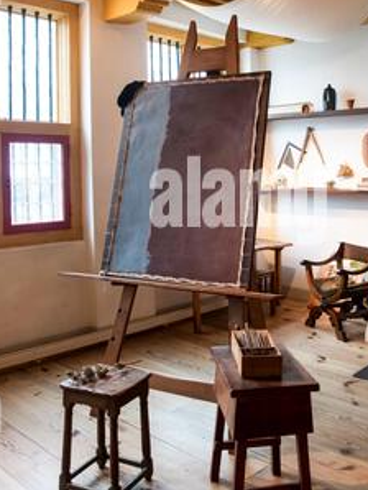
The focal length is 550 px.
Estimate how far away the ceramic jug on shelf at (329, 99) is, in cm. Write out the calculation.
Edges: (329, 83), (329, 111)
Real span ≈ 27.1 cm
Span in pixels = 111 - 83 = 28 px
Distance = focal length * real span / span in pixels = 550 * 27.1 / 28 = 532.3 cm
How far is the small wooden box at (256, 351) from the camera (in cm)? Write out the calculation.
Edges: (256, 329), (256, 380)
Real span ≈ 19.1 cm
Span in pixels = 380 - 329 = 51 px
Distance = focal length * real span / span in pixels = 550 * 19.1 / 51 = 206.0 cm
